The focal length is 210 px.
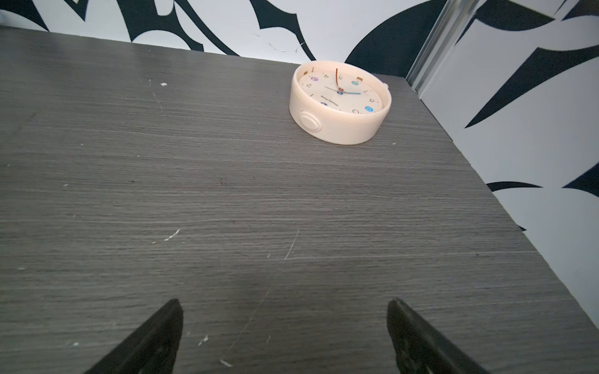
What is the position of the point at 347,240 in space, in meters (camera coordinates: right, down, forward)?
(0.047, 0.043, 0.178)

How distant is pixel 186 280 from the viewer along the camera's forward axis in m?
0.142

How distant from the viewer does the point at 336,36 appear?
368 millimetres

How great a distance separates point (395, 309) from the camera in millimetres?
89

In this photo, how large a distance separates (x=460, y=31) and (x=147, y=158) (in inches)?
19.17

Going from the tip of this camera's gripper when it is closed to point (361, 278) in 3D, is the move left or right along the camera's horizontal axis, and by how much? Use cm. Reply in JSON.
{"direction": "right", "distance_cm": 5.4}

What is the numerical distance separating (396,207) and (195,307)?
0.622 feet

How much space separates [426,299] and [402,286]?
18mm

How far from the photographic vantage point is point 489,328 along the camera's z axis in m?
0.154

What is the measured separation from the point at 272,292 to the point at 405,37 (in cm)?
45.0

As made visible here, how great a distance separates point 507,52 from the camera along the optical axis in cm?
28.1

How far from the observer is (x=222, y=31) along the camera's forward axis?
35.3cm

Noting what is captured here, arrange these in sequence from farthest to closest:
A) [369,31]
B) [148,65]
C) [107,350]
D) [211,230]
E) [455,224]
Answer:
[369,31]
[148,65]
[455,224]
[211,230]
[107,350]

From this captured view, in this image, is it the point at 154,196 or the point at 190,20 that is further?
the point at 190,20

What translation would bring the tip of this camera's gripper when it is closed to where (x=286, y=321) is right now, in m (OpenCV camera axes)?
(-0.002, 0.032, 0.042)

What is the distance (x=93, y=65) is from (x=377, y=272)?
1.406ft

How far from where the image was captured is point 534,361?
14.6cm

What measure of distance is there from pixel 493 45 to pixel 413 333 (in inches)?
16.02

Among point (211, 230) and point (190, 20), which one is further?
point (190, 20)

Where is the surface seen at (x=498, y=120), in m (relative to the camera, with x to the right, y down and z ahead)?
(0.287, -0.085, 0.290)

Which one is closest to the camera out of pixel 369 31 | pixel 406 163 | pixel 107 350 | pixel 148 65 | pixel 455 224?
pixel 107 350

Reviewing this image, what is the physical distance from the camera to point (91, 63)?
11.67 inches

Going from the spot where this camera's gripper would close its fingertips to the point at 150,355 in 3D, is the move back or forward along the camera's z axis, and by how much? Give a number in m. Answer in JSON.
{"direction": "back", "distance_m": 0.024}

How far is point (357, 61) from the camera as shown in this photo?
0.397m

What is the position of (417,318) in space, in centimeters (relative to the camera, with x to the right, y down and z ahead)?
(4.6, 4.6, 7.7)

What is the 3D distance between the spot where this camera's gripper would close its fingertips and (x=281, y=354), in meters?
0.054

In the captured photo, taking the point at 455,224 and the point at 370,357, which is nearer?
the point at 370,357
